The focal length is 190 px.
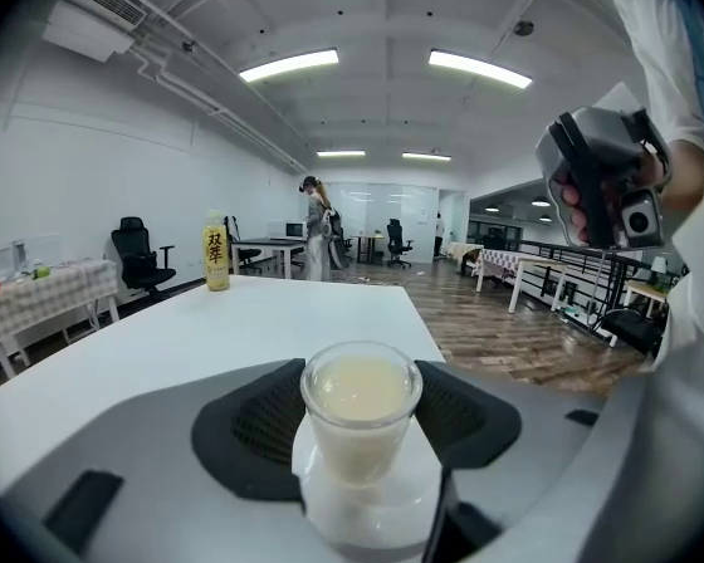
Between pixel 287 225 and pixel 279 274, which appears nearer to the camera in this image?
pixel 287 225

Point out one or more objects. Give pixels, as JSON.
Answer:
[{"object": "cup", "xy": [362, 409]}]

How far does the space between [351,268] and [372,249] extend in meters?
1.159

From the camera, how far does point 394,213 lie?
5.297m

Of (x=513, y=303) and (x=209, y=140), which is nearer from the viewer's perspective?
(x=513, y=303)

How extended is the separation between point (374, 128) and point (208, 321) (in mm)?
5491

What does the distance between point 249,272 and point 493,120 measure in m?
5.973

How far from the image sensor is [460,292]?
9.158 ft

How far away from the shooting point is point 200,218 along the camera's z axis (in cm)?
252.8

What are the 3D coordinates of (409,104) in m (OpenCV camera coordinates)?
(1.150, -3.645, 2.906)

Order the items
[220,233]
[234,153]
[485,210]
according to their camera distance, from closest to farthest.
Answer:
[220,233] < [234,153] < [485,210]

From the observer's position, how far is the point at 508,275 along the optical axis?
2885 mm

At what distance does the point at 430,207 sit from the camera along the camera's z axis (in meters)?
5.121

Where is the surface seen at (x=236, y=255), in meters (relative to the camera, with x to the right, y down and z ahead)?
(-1.351, -0.293, 2.031)

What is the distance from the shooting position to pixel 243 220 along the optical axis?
3564 mm

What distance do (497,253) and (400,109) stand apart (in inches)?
141.46

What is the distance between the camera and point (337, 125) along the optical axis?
393.8cm

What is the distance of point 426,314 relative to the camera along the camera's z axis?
2075 millimetres
